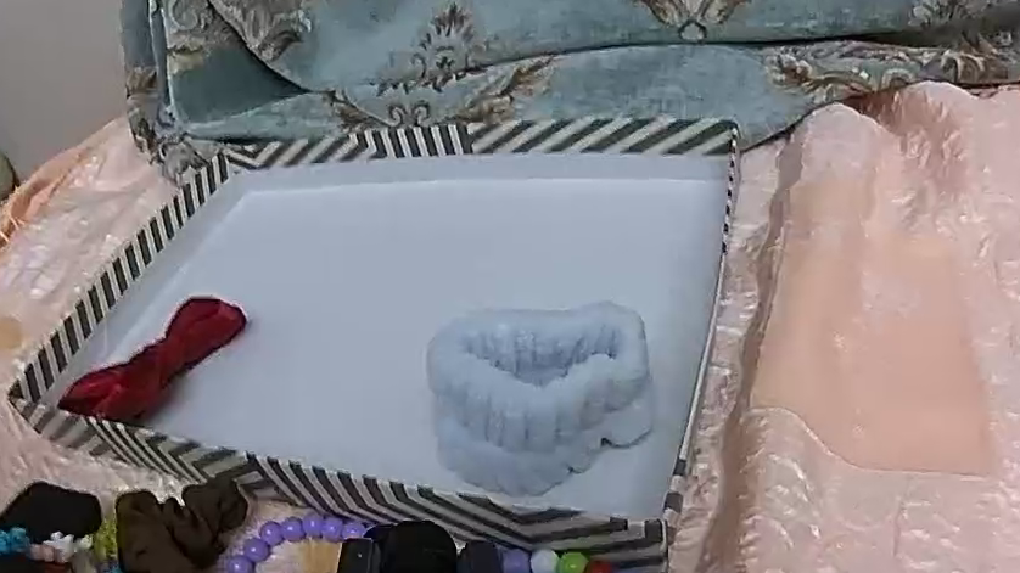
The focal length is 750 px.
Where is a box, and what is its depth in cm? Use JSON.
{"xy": [351, 243], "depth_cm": 40.9}
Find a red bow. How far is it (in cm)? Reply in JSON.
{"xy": [122, 392], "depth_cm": 34.0}
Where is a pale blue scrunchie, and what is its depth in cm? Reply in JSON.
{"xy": [533, 392], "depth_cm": 23.2}
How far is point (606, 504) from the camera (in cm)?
24.4
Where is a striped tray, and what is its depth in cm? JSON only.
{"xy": [628, 540], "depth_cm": 20.6}
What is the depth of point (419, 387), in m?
0.316
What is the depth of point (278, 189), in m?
0.481
